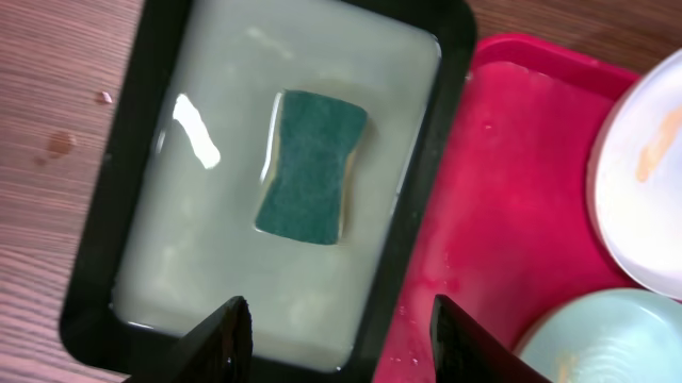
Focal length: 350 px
After turning this image 90 degrees to the left, is the white plate located at (607, 340) in the top or bottom half?
a. bottom b. top
b
Which half of the picture (right or left) would you mask so that the part of the small black-rimmed tray located at (114, 342) stays visible?
a. right b. left
a
